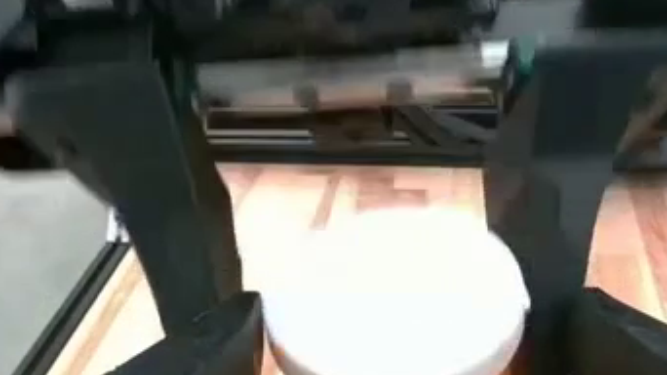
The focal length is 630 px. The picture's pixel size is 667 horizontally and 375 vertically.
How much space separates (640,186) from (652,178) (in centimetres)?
1.4

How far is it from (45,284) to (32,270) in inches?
3.42

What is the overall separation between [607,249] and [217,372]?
394mm

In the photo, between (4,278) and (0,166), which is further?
(4,278)

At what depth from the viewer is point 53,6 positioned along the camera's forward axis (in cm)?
11.8

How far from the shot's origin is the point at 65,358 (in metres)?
0.395

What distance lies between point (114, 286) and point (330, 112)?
13.83 inches

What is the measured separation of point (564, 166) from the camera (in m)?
0.117

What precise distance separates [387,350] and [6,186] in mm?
2352

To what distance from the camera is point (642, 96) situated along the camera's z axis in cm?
11.8

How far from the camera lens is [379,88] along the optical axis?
0.135m

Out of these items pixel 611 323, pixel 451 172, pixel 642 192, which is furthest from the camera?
pixel 451 172

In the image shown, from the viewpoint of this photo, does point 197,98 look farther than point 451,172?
No

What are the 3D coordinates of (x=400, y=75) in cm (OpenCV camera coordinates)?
(1.4, -2.4, 13.3)

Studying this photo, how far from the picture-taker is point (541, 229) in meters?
0.115

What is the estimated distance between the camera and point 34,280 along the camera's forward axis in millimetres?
1762

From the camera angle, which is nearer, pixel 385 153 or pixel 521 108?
pixel 521 108

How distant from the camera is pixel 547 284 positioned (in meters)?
0.112

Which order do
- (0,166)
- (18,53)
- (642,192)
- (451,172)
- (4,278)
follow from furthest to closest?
(4,278), (451,172), (642,192), (0,166), (18,53)

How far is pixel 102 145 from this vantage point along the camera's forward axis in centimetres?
11.8

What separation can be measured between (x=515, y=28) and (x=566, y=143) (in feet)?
0.100

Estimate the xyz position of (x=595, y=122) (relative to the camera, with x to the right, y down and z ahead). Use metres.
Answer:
(0.049, -0.012, 0.116)

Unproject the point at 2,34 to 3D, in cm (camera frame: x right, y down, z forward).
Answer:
(-5.7, -2.6, 11.1)
